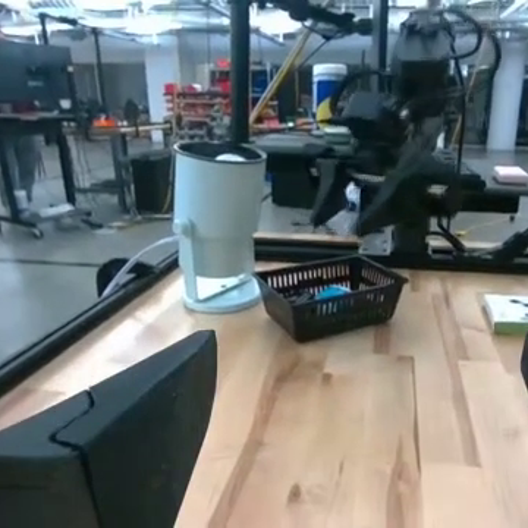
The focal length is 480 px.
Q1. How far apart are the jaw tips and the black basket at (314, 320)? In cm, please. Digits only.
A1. 33.6

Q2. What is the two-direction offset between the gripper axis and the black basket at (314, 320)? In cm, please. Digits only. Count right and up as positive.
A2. -2.6, -14.2

